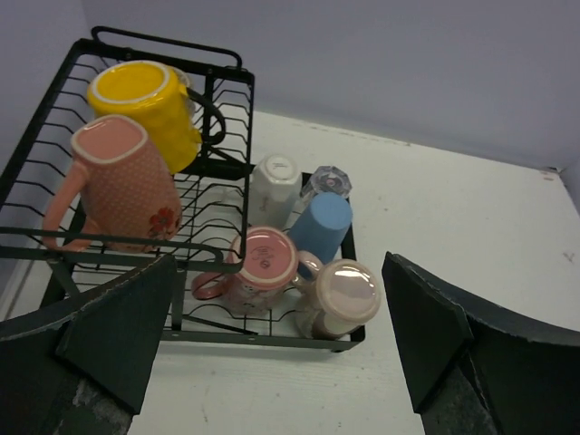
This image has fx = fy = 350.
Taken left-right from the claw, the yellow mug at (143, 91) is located twelve centimetres to the left.
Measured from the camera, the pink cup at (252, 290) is forty-one centimetres away.
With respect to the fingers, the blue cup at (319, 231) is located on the right.
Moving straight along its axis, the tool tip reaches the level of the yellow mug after twenty-one centimetres.
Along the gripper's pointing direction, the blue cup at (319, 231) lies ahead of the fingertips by twenty-two centimetres.
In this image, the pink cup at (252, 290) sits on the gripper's left.
